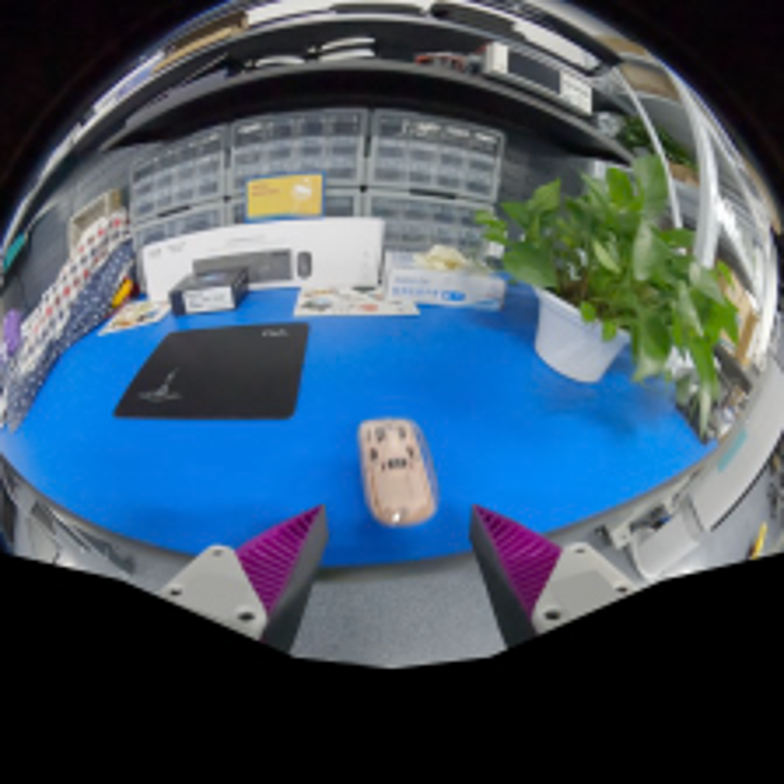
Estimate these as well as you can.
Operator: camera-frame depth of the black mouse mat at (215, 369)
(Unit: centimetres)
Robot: around 34.8 cm
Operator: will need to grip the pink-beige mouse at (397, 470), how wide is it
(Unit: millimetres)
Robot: around 57 mm
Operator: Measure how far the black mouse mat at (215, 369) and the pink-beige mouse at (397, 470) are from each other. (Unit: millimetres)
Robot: around 273 mm
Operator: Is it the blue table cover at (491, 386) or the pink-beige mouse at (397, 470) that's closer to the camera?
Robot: the pink-beige mouse
